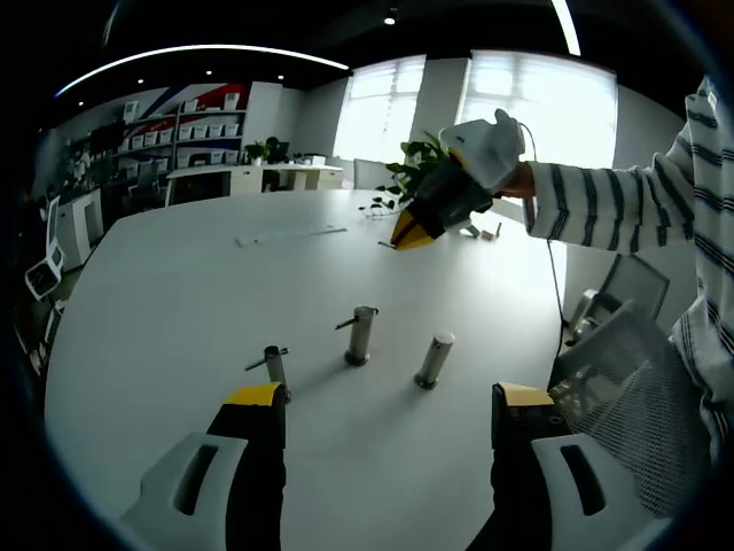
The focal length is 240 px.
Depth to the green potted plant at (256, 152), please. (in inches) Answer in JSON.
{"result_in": 98.8}
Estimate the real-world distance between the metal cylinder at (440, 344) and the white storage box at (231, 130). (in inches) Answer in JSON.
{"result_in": 208.2}
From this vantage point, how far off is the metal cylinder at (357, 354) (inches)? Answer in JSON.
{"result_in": 9.7}
